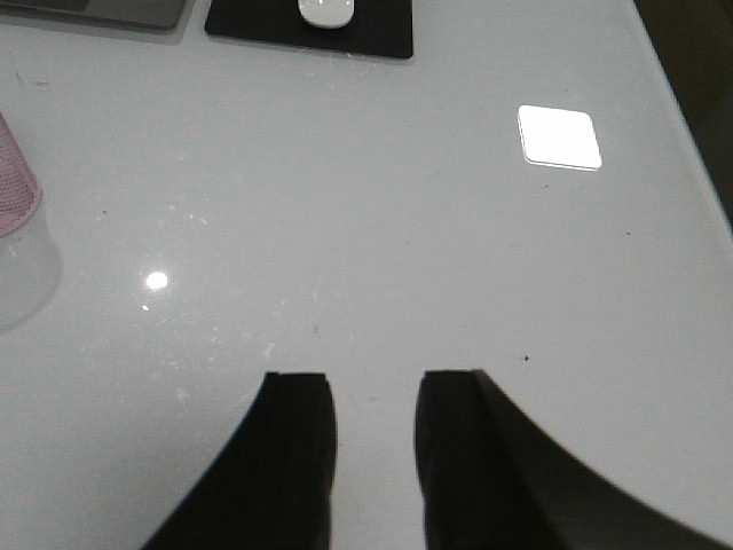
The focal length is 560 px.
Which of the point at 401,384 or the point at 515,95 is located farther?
the point at 515,95

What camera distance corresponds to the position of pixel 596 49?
2.061 feet

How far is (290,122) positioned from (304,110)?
0.02 meters

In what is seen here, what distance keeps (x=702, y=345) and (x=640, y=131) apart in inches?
9.13

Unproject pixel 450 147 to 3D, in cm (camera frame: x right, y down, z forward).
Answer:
(8.0, -10.4, 51.2)

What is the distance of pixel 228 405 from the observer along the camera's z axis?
356 mm

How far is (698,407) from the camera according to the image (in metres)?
0.40

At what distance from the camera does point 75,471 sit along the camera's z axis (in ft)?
1.07

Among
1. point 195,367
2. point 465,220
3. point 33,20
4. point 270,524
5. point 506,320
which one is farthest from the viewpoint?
point 33,20

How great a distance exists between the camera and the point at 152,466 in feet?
1.09

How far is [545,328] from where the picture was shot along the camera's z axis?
0.42 metres

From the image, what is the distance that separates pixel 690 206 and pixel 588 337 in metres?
0.19

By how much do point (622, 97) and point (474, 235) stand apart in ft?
0.86

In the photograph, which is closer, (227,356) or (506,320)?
(227,356)

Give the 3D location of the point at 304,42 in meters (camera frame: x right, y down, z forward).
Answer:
(-0.059, -0.219, 0.567)

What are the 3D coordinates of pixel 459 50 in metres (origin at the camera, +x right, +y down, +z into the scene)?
(0.102, -0.221, 0.596)

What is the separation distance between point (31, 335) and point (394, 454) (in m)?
0.24

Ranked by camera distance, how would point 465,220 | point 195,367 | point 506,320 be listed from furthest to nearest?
point 465,220 > point 506,320 > point 195,367

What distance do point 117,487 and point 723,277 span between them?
473 mm

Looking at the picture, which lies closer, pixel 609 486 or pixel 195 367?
pixel 609 486

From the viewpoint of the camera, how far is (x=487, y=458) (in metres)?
0.09

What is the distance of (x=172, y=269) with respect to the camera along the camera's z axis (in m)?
0.41

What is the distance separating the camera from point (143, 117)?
0.48m
